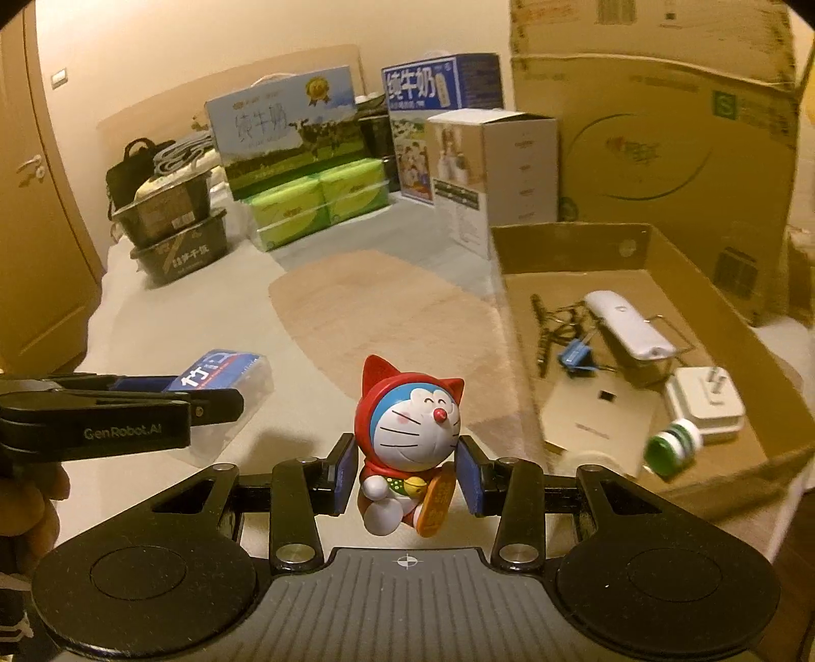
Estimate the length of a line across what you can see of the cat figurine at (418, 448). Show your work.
Actual size: about 3.4 cm
Edge pixels: (357, 443), (452, 452)
Apparent size = sqrt((452 - 357)^2 + (452 - 443)^2) = 95 px
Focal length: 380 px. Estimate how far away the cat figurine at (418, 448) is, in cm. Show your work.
Distance = focal length * actual size / apparent size = 380 * 3.4 / 95 = 13.6 cm
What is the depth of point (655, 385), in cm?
27.4
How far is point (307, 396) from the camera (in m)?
0.332
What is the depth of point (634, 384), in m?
0.273
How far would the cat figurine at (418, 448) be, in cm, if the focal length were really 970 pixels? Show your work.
Distance = focal length * actual size / apparent size = 970 * 3.4 / 95 = 34.7 cm
